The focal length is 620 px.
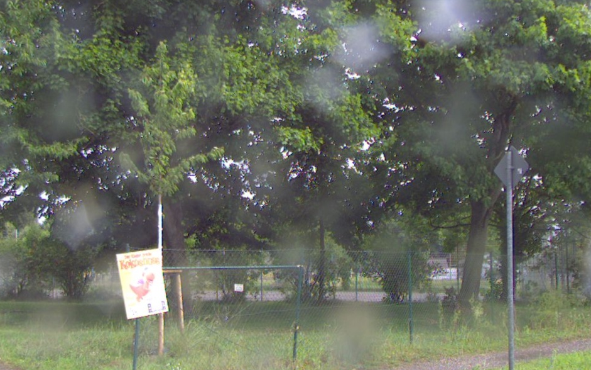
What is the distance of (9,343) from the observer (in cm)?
924

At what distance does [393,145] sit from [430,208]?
12.0 meters

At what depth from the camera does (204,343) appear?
1012 cm

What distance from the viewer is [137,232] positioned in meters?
20.0

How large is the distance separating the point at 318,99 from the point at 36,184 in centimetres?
824

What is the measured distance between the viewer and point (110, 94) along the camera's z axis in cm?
1376

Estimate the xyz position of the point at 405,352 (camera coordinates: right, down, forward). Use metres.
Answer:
(1.81, 2.67, 10.50)

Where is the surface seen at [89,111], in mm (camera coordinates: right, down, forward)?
(-4557, -1595, 13364)

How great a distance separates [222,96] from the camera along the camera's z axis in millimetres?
12707

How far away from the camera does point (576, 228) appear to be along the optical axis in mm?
31815

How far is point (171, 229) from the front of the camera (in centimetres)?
1840

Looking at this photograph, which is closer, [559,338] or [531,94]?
[559,338]

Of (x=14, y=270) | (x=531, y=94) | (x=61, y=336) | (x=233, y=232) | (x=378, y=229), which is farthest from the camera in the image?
(x=14, y=270)

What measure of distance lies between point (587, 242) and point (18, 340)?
2750cm

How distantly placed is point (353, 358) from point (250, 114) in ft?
19.6

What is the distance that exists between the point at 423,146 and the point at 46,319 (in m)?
10.3

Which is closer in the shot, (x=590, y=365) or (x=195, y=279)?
(x=590, y=365)

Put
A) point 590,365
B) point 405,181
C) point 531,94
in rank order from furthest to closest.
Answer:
point 405,181, point 531,94, point 590,365

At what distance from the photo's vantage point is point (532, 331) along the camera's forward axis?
13.9 meters

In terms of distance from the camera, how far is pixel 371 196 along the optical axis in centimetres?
2785

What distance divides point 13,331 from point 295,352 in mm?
5585

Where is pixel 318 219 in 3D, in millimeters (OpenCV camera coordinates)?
(967, 1535, 28597)

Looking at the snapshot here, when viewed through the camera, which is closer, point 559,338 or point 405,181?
point 559,338
